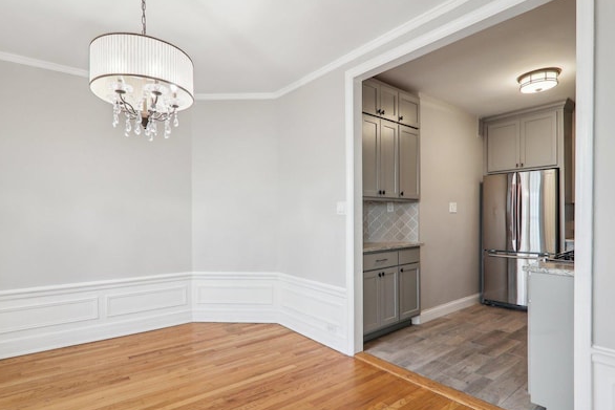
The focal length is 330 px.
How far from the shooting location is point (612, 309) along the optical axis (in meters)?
1.68

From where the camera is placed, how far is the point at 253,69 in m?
3.26

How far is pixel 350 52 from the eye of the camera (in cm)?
294

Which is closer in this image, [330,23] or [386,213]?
[330,23]

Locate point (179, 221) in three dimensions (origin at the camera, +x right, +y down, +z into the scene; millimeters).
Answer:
(-1454, 192, 3748)

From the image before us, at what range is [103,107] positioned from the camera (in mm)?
3304

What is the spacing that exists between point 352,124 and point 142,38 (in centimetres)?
173

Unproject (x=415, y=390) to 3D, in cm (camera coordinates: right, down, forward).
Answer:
(76, 132, 236)

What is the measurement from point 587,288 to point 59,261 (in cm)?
398

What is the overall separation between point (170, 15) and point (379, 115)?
2090 millimetres

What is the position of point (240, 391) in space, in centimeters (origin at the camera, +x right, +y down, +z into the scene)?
(-47, 132, 232)

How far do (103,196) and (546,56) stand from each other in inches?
173

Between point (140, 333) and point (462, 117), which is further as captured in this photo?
point (462, 117)

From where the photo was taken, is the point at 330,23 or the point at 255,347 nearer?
the point at 330,23

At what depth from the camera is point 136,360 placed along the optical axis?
2.80m

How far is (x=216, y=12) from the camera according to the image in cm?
232

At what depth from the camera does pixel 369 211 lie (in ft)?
13.0

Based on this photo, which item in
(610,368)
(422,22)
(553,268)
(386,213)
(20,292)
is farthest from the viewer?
(386,213)

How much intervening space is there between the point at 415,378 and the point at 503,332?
5.22 feet

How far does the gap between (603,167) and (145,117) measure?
2.57 metres

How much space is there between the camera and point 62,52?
9.38ft

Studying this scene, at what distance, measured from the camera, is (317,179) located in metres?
3.32

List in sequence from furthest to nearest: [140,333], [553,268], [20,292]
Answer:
[140,333], [20,292], [553,268]
